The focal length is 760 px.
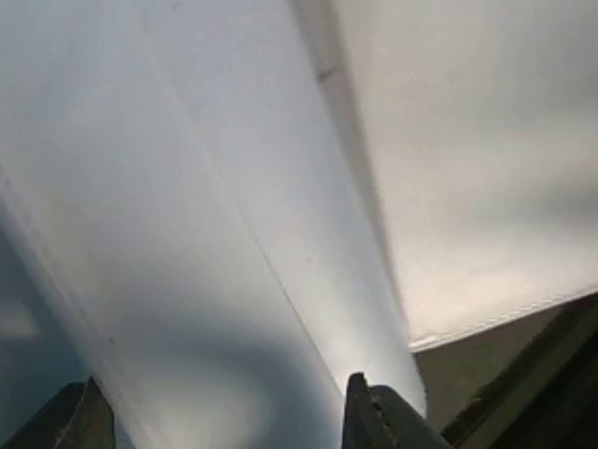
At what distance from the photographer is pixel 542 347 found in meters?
0.21

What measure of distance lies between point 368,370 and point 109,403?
0.142ft

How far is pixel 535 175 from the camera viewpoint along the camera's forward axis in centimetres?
13.1

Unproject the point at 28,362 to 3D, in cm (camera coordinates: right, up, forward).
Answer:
(-3.3, -1.7, 9.2)

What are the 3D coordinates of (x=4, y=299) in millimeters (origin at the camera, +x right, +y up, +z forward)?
(-35, -9, 89)

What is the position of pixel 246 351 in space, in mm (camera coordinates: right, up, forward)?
(-7, -17, 106)

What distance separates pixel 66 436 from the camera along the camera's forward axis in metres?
0.08

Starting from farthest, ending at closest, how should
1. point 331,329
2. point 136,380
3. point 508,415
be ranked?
point 508,415, point 331,329, point 136,380

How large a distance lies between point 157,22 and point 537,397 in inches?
6.28

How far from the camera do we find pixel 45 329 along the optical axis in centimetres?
9.3

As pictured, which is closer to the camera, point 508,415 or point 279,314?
point 279,314

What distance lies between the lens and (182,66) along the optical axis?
0.325 ft

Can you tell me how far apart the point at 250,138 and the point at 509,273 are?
55 millimetres

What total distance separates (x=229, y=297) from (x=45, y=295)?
25mm

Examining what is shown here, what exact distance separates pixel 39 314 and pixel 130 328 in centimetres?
1.1

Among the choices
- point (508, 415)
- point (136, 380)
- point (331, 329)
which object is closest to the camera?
point (136, 380)

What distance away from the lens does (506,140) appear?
12.8 centimetres

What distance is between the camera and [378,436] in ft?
0.26

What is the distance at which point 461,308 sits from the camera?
135mm

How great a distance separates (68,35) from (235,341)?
46mm

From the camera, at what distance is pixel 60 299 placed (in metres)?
0.09

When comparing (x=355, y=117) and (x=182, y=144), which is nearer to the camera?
(x=182, y=144)

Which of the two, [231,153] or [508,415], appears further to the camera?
[508,415]
